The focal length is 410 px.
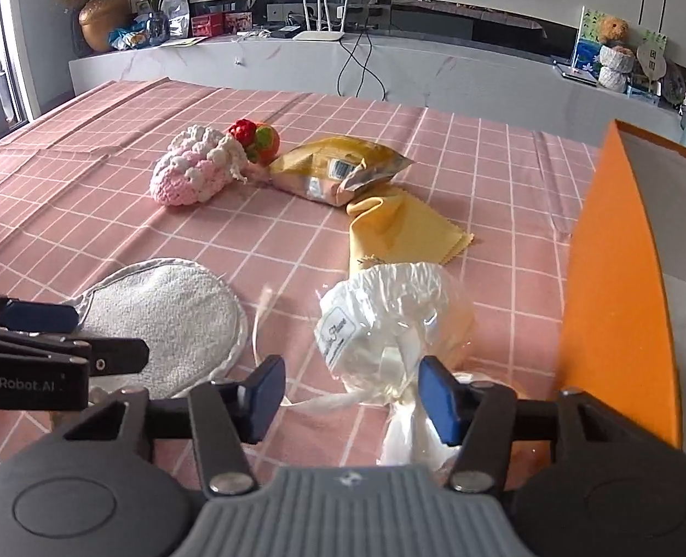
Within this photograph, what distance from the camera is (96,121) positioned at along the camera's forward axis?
55.3 centimetres

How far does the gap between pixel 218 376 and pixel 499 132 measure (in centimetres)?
44.8

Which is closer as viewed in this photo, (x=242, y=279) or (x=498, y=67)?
(x=242, y=279)

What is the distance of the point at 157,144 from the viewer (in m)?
0.458

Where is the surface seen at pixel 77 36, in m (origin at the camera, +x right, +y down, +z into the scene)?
(-1.579, -1.406, 1.722)

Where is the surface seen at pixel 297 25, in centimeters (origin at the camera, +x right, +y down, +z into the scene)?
(-20.7, -111.0, 155.4)

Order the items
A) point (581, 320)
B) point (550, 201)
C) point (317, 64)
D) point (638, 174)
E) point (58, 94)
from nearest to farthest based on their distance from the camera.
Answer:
point (581, 320), point (638, 174), point (550, 201), point (317, 64), point (58, 94)

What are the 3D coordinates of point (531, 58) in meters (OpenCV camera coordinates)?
(0.747, -0.871, 1.338)

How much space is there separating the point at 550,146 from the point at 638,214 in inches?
14.64

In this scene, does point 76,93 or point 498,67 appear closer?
point 498,67

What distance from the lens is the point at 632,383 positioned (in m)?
0.106

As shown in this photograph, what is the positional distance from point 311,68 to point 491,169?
131.6 centimetres

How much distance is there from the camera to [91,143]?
1.588ft

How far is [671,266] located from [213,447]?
37.2cm

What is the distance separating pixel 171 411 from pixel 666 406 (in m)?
0.125

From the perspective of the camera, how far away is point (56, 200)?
0.370 metres

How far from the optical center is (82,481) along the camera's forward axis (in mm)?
55

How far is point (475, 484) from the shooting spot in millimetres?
61

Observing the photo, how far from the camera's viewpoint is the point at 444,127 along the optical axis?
0.483m

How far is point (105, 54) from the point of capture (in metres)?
1.693

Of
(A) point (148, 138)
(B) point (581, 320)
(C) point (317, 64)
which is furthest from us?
(C) point (317, 64)

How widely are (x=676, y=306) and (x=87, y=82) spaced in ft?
8.652

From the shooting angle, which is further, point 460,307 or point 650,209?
point 650,209
